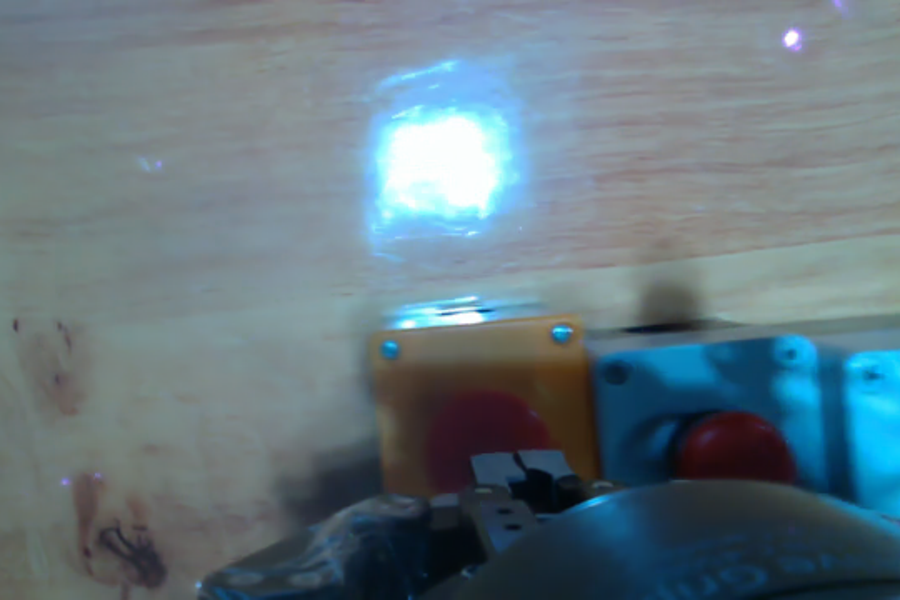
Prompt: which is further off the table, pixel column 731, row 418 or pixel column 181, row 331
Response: pixel column 731, row 418

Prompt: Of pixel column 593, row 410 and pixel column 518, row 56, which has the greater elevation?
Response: pixel column 593, row 410

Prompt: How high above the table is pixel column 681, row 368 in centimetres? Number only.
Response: 7.0

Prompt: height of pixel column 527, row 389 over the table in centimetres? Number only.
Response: 6.6

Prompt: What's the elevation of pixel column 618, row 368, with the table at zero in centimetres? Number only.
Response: 7.0

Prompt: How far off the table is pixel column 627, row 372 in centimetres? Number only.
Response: 7.0

